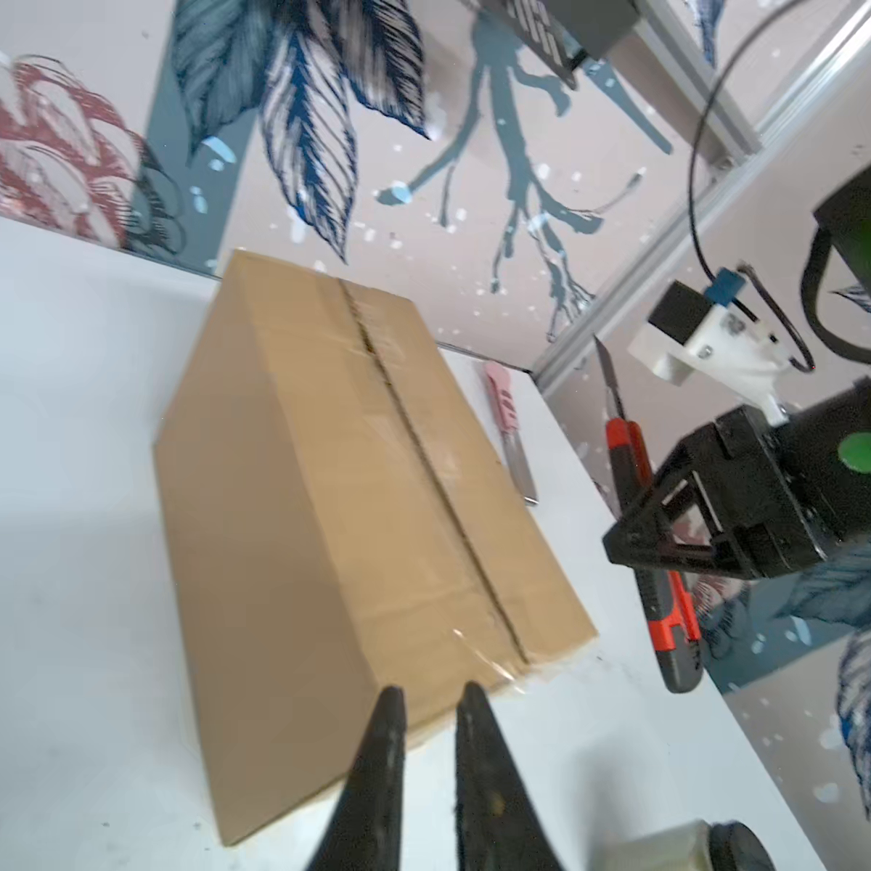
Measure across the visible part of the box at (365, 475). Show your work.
Physical span ~ 19.8 cm
Opposite edges: (175, 581), (473, 415)
Apparent span = sqrt((473 - 175)**2 + (581 - 415)**2) = 341 px
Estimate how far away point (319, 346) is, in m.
0.251
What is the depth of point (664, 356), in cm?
27.1
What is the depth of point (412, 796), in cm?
30.4
